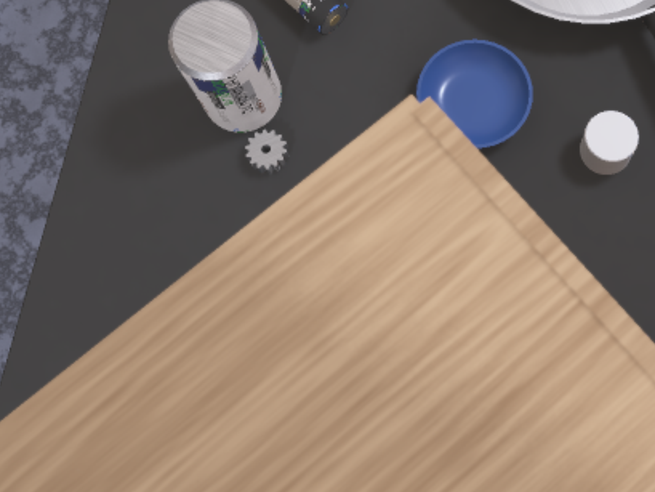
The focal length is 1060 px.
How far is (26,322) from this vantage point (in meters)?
0.884

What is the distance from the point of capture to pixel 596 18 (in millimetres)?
853

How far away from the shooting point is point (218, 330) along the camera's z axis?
25.3 cm

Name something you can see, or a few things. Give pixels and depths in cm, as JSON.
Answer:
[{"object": "bowl", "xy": [479, 90], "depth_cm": 88.2}, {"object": "cylinder", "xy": [609, 143], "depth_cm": 82.4}]

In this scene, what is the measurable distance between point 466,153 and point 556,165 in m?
0.628

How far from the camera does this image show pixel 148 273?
88.2 centimetres

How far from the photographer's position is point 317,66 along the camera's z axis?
2.977 feet

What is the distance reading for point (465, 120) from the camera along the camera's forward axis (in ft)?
2.877

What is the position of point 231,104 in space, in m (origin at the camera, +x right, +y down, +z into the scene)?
(-0.074, -0.110, 0.835)

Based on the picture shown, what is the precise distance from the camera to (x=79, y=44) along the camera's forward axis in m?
1.620

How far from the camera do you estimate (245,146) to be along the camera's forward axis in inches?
34.70

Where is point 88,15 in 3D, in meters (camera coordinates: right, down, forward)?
(-0.355, -0.346, 1.629)

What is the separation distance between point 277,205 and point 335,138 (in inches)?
25.09
